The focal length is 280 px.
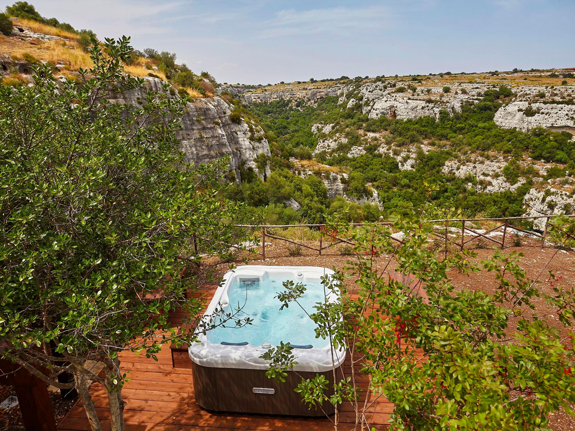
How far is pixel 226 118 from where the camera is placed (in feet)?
59.5

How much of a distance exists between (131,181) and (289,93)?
6957cm

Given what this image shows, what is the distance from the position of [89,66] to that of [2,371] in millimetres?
13258

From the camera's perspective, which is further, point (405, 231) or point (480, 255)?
point (480, 255)

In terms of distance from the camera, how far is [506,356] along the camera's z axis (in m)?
1.26

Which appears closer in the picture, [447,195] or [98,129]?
[98,129]

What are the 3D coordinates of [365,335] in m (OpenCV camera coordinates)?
(0.51, 0.78, 1.83)

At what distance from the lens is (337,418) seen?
200 cm

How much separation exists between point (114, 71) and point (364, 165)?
33174 millimetres

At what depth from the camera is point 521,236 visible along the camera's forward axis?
936 centimetres

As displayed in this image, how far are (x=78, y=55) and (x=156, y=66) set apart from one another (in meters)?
5.55

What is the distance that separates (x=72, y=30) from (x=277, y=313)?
2260 cm

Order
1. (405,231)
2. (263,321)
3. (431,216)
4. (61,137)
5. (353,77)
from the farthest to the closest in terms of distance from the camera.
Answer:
1. (353,77)
2. (263,321)
3. (61,137)
4. (431,216)
5. (405,231)

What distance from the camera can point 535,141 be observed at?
28.1 m

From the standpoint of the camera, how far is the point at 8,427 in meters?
3.32

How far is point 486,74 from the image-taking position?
52.5m

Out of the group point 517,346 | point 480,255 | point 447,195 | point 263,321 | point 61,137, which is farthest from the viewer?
point 447,195

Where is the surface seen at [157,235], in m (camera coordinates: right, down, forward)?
(-1.05, 0.16, 2.28)

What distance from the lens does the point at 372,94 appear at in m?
45.3

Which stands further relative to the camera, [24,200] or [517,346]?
[24,200]

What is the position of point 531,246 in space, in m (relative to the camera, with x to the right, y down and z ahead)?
(7.44, 0.94, 8.57)

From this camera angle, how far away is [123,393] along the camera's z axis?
3.87m

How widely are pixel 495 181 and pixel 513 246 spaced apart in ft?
73.8
